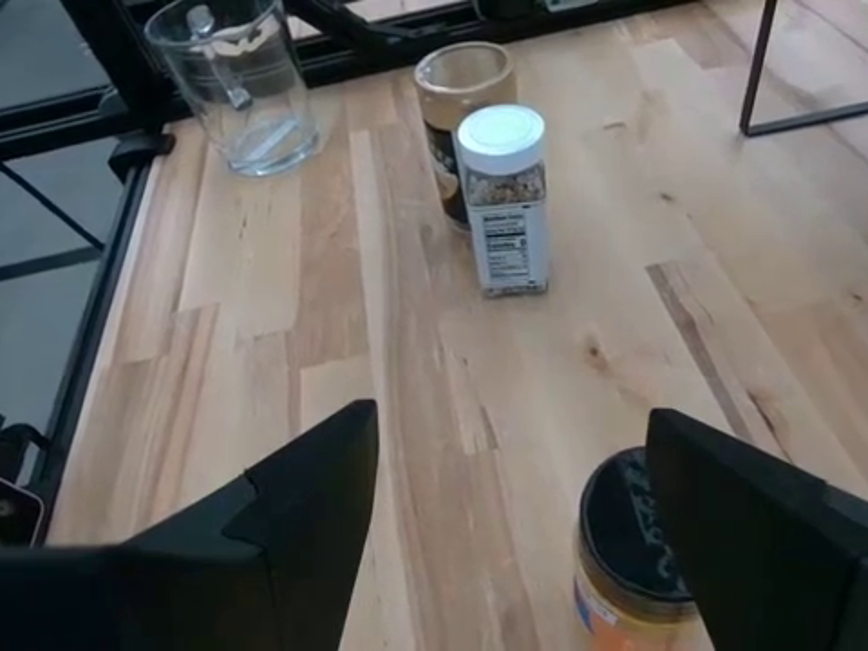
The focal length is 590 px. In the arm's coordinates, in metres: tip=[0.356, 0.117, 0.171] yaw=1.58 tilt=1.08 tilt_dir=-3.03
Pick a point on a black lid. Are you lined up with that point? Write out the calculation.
Black lid: pixel (622, 534)
Going straight down, the gripper lands at: (568, 649)
Gap right in the image ≈ 0.022 m
Gap up in the image ≈ 0.005 m
Image right, in the arm's axes = (cos(yaw), sin(yaw)) = (cos(1.58), sin(1.58)) = (-0.009, 1.000)
Image up, in the arm's axes = (-sin(yaw), cos(yaw)) = (-1.000, -0.009)
Move = gap right × image right + gap up × image up = 0.022 × (-0.009, 1.000) + 0.005 × (-1.000, -0.009) = (-0.005, 0.022) m
New position = tip + move = (0.356, 0.117) + (-0.005, 0.022) = (0.351, 0.139) m
Length of the move = √((-0.005)² + 0.022²) = 0.023 m
Lined up (within 0.02 m)? 0.023 ≥ 0.02, so no
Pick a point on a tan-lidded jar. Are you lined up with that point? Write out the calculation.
Tan-lidded jar: pixel (465, 75)
Going straight down, the gripper lands at: (568, 649)
Gap right in the image ≈ -0.021 m
Gap up in the image ≈ 0.285 m
Image right, in the arm's axes = (cos(yaw), sin(yaw)) = (cos(1.58), sin(1.58)) = (-0.009, 1.000)
Image up, in the arm's axes = (-sin(yaw), cos(yaw)) = (-1.000, -0.009)
Move = gap right × image right + gap up × image up = -0.021 × (-0.009, 1.000) + 0.285 × (-1.000, -0.009) = (-0.285, -0.024) m
New position = tip + move = (0.356, 0.117) + (-0.285, -0.024) = (0.071, 0.093) m
Length of the move = √((-0.285)² + (-0.024)²) = 0.286 m
Lined up (within 0.02 m)? 0.286 ≥ 0.02, so no
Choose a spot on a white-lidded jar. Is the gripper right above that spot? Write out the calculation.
White-lidded jar: pixel (501, 129)
Going straight down, the gripper lands at: (568, 649)
Gap right in the image ≈ -0.002 m
Gap up in the image ≈ 0.213 m
Image right, in the arm's axes = (cos(yaw), sin(yaw)) = (cos(1.58), sin(1.58)) = (-0.009, 1.000)
Image up, in the arm's axes = (-sin(yaw), cos(yaw)) = (-1.000, -0.009)
Move = gap right × image right + gap up × image up = -0.002 × (-0.009, 1.000) + 0.213 × (-1.000, -0.009) = (-0.213, -0.004) m
New position = tip + move = (0.356, 0.117) + (-0.213, -0.004) = (0.143, 0.113) m
Length of the move = √((-0.213)² + (-0.004)²) = 0.213 m
Lined up (within 0.02 m)? 0.213 ≥ 0.02, so no
